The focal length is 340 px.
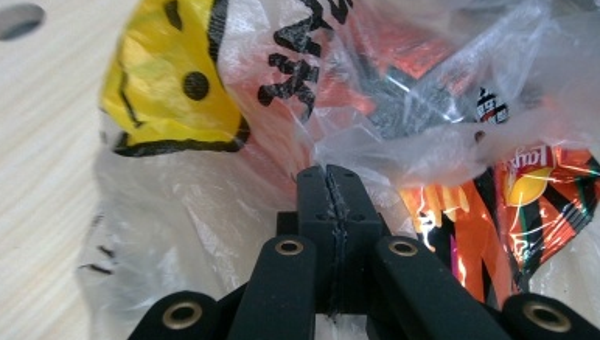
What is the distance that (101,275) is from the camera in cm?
18.2

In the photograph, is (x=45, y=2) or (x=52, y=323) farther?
(x=45, y=2)

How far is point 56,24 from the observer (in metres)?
0.286

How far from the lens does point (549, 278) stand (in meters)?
0.187

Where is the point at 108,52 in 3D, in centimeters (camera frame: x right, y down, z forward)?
(-15.5, -9.5, 26.9)

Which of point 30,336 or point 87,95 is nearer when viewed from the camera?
point 30,336

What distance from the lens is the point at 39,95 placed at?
0.247 m

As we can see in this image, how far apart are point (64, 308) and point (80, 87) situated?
0.526 feet

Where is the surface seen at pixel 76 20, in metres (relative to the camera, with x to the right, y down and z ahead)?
(-0.193, -0.129, 0.287)

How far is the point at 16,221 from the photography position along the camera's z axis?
0.653ft

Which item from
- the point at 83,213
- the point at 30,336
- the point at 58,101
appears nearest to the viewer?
the point at 30,336

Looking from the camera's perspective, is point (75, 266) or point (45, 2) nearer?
point (75, 266)

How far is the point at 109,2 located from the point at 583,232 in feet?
1.315

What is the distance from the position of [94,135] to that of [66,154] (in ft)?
0.069

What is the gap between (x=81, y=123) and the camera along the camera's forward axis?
23.5cm

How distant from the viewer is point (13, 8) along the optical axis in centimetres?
29.7

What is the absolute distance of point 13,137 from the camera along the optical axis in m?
0.229

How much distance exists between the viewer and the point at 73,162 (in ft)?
0.720

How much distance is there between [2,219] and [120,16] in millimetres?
189

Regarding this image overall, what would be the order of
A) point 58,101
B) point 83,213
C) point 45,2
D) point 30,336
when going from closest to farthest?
point 30,336 < point 83,213 < point 58,101 < point 45,2

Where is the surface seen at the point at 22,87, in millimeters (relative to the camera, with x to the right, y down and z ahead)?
(-210, -62, 250)

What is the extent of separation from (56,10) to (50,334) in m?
0.272

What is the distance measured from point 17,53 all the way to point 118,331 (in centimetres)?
24.3
